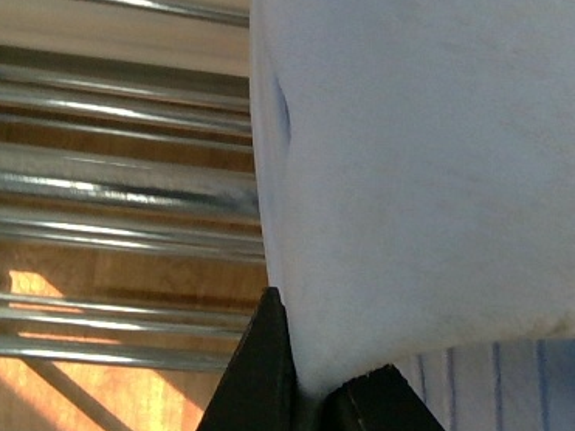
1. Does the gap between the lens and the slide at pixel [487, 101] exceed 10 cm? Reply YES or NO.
NO
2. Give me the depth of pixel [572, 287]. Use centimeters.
7.4
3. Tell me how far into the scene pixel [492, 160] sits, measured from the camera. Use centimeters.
7.8
